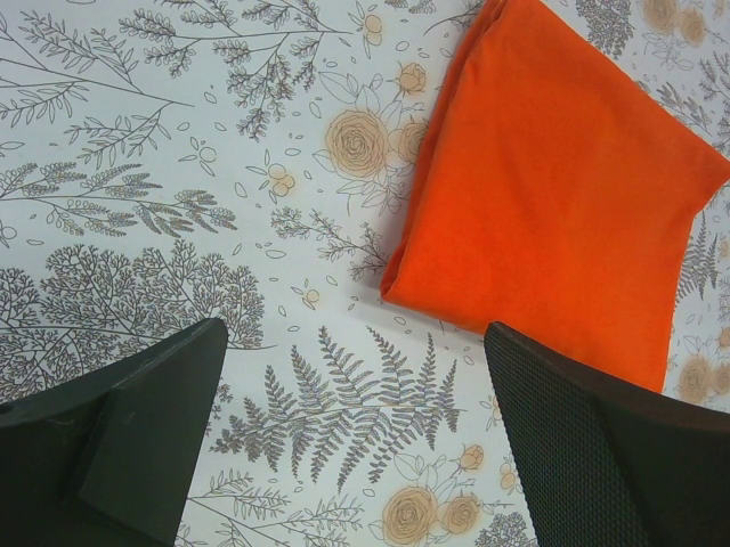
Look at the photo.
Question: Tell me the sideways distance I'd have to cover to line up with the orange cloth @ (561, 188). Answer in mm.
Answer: 131 millimeters right

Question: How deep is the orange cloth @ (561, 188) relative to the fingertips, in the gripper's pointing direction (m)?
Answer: 0.143 meters

